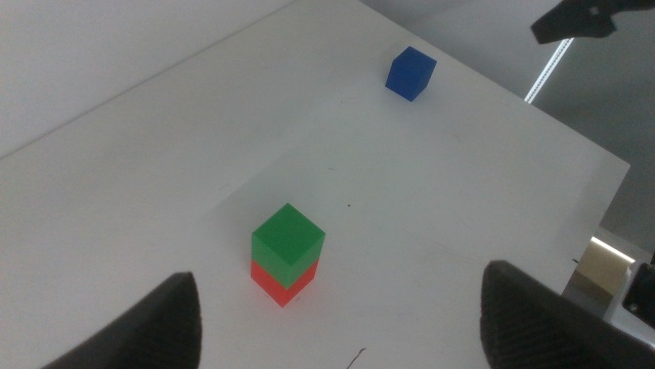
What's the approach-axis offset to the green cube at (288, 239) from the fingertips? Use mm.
Approx. 273 mm.
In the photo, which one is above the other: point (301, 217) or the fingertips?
Point (301, 217).
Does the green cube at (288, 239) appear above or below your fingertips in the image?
Above.
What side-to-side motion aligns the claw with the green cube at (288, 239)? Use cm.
3.9 cm left.
